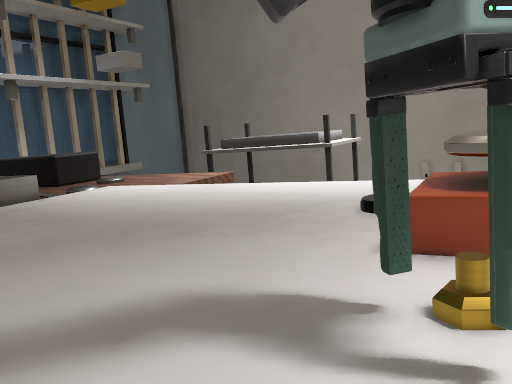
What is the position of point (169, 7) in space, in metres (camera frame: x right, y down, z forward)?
(-0.892, -1.903, 4.789)

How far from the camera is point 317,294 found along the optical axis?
1.133 ft

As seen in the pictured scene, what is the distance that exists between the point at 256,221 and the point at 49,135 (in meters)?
3.203

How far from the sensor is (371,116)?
0.285 m

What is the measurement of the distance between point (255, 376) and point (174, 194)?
0.800 m

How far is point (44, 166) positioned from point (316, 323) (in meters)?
1.846

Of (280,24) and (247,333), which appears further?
(280,24)

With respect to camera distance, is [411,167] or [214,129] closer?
[411,167]

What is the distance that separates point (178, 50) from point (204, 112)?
710 millimetres

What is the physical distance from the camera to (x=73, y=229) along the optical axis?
2.272 feet

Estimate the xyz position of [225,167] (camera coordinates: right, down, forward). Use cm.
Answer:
(-31.6, -25.4, 481.0)

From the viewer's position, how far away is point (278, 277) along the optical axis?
0.392 m

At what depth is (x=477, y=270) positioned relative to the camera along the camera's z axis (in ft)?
0.899

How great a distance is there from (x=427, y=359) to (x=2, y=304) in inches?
12.93

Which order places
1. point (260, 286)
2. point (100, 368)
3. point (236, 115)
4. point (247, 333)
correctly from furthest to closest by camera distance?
point (236, 115)
point (260, 286)
point (247, 333)
point (100, 368)

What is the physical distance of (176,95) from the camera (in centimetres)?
491.8

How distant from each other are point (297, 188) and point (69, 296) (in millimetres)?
615

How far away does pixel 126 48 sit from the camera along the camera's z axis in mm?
4270

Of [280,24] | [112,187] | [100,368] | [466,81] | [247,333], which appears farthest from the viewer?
[280,24]

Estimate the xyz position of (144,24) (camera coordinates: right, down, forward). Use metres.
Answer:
(-1.078, -1.619, 4.488)

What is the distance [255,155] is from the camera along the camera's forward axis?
4.625 meters

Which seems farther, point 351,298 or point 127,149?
point 127,149

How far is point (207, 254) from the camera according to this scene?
0.486 meters
